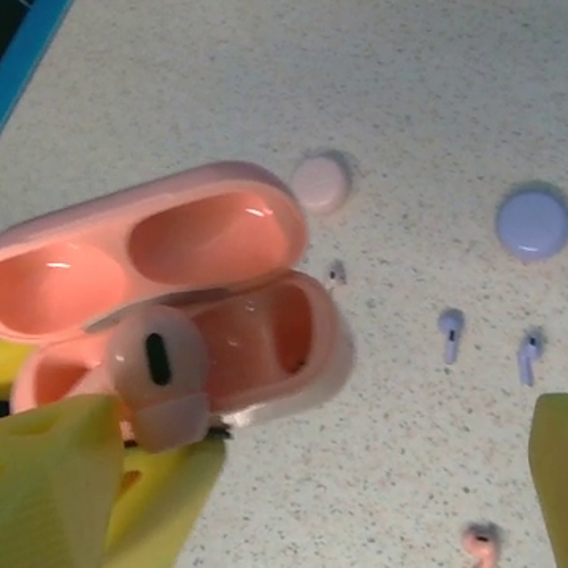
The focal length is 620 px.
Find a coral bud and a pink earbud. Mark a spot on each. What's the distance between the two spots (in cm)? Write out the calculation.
Coral bud: pixel (484, 541), depth ≈ 37.6 cm
Pink earbud: pixel (157, 370), depth ≈ 10.3 cm
Gap in the image plane ≈ 22.4 cm
Depth gap = 37.6 − 10.3 = 27.3 cm
Distance = √(gap in the image plane² + depth gap²) = √(22.4² + 27.3²) = 35.3 cm
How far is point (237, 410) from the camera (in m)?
0.106
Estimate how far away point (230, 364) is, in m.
0.109
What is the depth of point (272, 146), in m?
0.542
